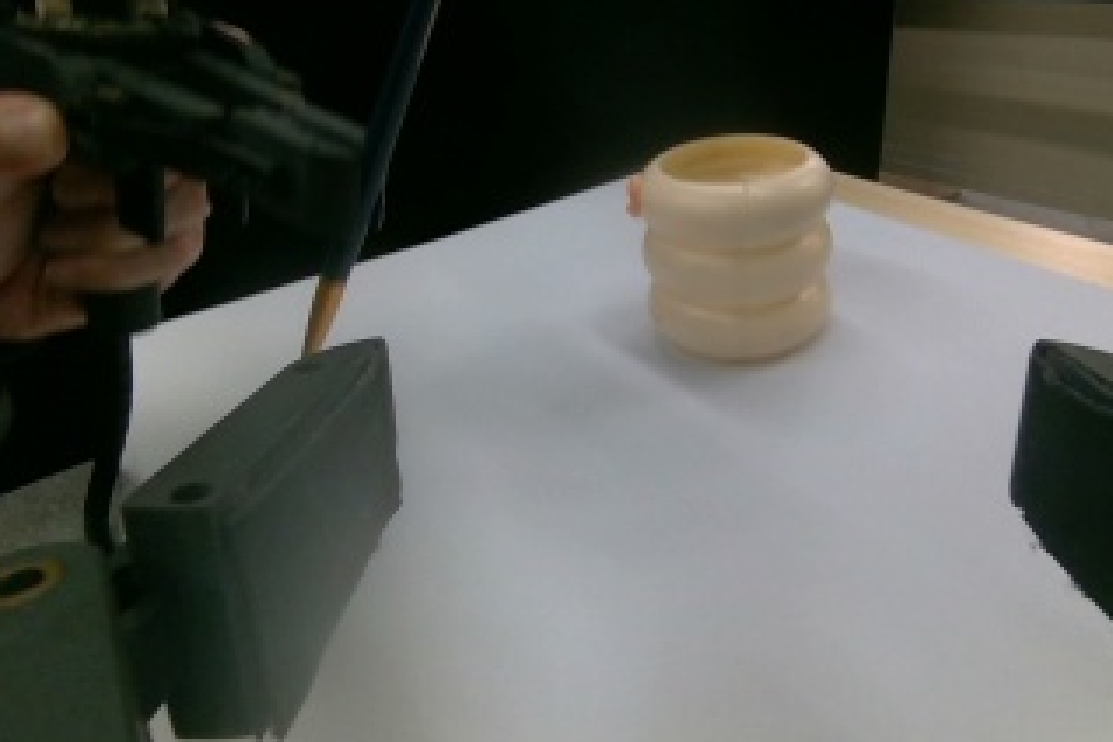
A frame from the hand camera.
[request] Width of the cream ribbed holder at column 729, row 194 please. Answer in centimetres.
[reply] 9.6 centimetres
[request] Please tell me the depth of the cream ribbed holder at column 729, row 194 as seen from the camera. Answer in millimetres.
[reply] 359 millimetres
